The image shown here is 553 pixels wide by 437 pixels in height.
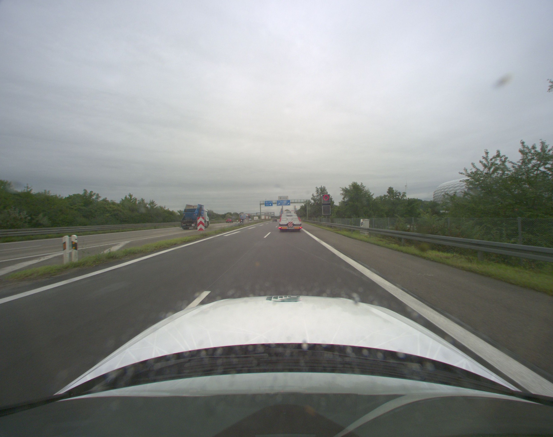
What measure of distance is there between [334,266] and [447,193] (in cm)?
1374

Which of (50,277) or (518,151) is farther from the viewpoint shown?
(518,151)

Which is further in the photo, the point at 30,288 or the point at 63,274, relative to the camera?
the point at 63,274

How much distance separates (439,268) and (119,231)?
3162 cm

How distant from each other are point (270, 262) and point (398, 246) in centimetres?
680

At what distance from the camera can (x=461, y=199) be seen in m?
14.5

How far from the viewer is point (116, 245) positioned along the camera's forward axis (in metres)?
12.4

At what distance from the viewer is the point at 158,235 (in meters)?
21.0

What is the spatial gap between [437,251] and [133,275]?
1058cm

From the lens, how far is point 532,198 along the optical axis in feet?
40.3

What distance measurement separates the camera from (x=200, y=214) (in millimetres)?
32390

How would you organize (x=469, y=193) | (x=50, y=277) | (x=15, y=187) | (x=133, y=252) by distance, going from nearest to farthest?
(x=50, y=277), (x=133, y=252), (x=469, y=193), (x=15, y=187)

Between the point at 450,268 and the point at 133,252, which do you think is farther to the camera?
the point at 133,252

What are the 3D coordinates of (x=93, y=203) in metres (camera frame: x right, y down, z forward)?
(-28.40, -2.11, 31.49)

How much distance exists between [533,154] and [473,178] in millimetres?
2519

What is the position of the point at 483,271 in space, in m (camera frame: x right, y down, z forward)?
(5.36, 1.41, 5.47)

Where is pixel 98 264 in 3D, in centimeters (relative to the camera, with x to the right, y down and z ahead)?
(-627, 159, 713)

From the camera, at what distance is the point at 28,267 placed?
6.98m

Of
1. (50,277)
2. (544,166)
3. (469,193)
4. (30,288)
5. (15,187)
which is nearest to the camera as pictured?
(30,288)

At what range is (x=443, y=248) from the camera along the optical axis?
9659 mm

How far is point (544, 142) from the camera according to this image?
473 inches

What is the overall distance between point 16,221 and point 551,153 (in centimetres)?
3977

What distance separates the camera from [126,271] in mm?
6262
